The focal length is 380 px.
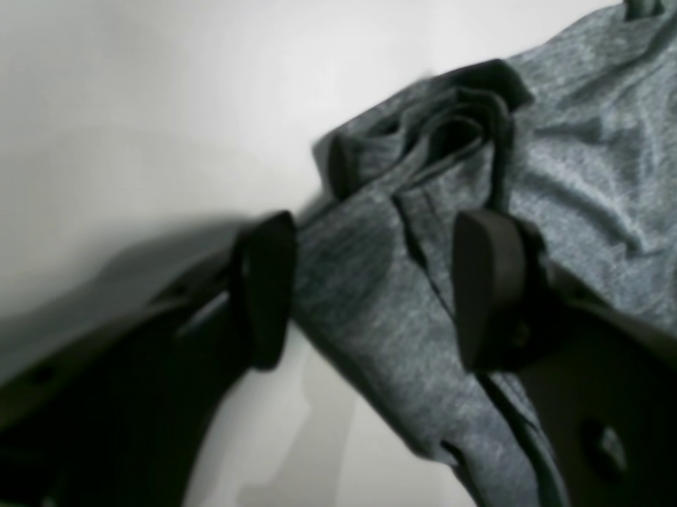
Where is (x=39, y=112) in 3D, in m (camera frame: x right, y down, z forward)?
(-0.071, -0.034, 0.099)

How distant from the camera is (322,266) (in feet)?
0.47

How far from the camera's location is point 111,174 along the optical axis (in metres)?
0.11

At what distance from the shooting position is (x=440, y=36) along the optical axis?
148mm

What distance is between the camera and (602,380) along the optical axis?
0.06m

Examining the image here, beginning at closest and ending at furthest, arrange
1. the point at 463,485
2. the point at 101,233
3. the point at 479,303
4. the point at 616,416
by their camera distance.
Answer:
the point at 616,416 < the point at 479,303 < the point at 101,233 < the point at 463,485

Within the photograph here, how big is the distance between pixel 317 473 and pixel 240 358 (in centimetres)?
10.2

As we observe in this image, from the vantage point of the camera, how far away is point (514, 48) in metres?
0.17

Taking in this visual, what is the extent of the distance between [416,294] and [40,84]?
5.27 inches

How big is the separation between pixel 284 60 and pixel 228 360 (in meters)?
0.09

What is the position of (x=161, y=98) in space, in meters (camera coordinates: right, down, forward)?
(-0.048, -0.042, 0.110)

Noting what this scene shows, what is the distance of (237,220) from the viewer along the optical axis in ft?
0.41

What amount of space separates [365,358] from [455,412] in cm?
7.4

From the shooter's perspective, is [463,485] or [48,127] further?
[463,485]

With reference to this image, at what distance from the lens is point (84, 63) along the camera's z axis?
10.1 centimetres

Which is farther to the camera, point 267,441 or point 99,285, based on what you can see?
point 267,441

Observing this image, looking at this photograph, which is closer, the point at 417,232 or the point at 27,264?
the point at 27,264

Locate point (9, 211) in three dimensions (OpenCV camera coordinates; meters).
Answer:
(-0.079, -0.010, 0.100)

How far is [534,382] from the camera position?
83 millimetres

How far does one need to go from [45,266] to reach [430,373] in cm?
14.8

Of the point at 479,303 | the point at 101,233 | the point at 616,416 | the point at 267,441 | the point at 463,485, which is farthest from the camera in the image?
the point at 463,485

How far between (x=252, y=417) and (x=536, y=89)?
191 mm

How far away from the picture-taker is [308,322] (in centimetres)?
14.8
